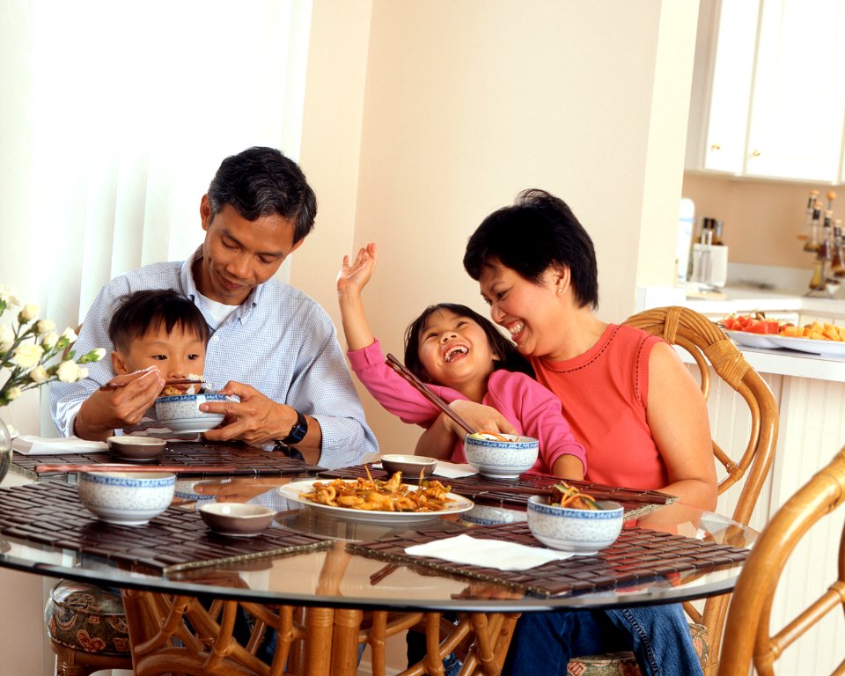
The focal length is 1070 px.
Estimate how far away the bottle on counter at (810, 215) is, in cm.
536.7
